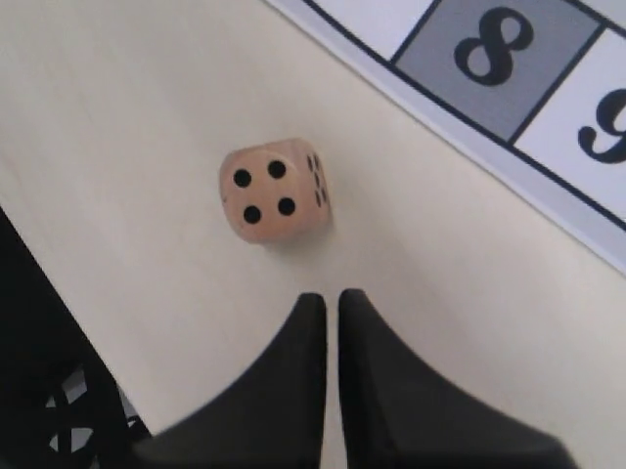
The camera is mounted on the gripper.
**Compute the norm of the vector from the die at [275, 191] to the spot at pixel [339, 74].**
4.6 cm

